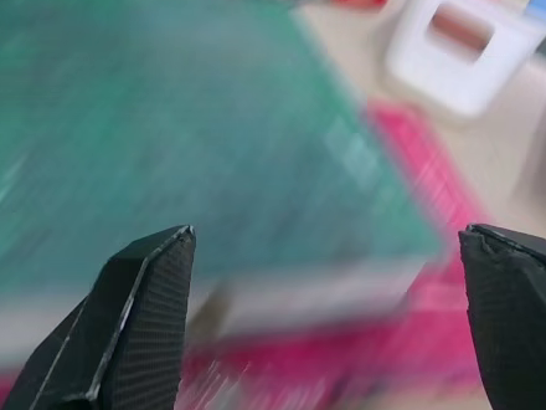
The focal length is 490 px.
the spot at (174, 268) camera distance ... 3 inches
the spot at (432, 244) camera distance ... 6 inches
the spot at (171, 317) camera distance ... 3 inches
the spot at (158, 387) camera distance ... 3 inches
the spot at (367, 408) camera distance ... 6 inches
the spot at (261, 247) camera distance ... 5 inches
